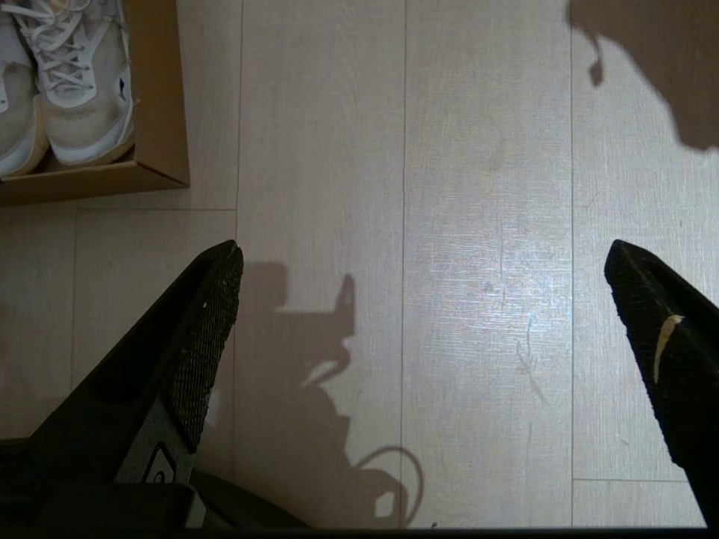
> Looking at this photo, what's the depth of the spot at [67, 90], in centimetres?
The depth of the spot at [67, 90] is 57.7 cm.
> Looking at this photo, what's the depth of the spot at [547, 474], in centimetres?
The depth of the spot at [547, 474] is 59.3 cm.
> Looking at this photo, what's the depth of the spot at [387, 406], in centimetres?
The depth of the spot at [387, 406] is 60.9 cm.
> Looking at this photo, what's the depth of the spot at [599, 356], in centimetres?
The depth of the spot at [599, 356] is 59.6 cm.
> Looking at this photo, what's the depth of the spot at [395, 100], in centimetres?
The depth of the spot at [395, 100] is 61.2 cm.
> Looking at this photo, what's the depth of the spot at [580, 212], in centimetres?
The depth of the spot at [580, 212] is 59.8 cm.
